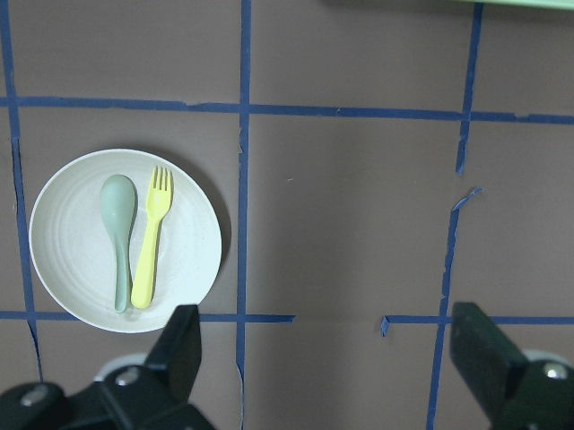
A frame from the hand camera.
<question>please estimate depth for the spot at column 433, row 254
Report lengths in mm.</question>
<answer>About 482 mm.</answer>
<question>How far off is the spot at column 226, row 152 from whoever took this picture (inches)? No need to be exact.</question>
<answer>About 18 in.</answer>
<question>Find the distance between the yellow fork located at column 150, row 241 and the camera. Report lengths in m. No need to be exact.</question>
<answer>About 0.45 m.</answer>
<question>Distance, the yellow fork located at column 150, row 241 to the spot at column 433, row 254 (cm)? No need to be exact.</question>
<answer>About 32 cm.</answer>
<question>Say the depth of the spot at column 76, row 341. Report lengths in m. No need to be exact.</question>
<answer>About 0.48 m.</answer>
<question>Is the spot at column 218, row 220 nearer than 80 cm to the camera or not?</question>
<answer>Yes.</answer>
